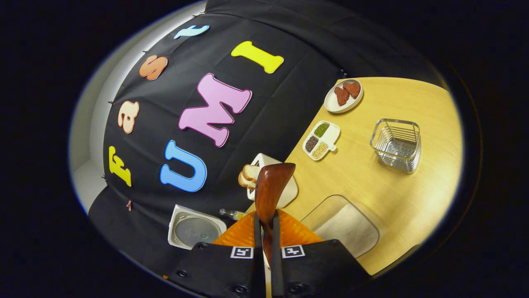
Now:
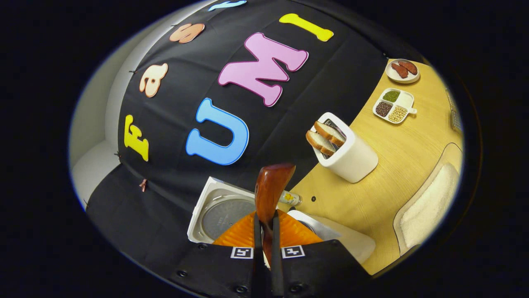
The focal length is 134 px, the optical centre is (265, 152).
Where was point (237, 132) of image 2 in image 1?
[197, 167]
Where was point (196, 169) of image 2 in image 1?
[169, 194]
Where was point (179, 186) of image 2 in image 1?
[158, 207]
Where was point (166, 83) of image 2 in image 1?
[139, 123]
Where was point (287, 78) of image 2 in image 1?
[232, 120]
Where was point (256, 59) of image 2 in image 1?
[206, 105]
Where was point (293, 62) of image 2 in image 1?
[237, 104]
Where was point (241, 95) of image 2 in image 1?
[197, 137]
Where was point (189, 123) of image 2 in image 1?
[161, 159]
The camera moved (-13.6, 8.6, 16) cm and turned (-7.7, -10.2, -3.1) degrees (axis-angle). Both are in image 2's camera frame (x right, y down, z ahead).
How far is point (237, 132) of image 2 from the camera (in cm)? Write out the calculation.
In image 1: (197, 167)
Lens distortion: too large to triangulate
Depth by eye ~ 60.4 cm
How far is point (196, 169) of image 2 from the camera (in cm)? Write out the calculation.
In image 1: (169, 194)
Lens distortion: too large to triangulate
Depth by eye ~ 67.6 cm
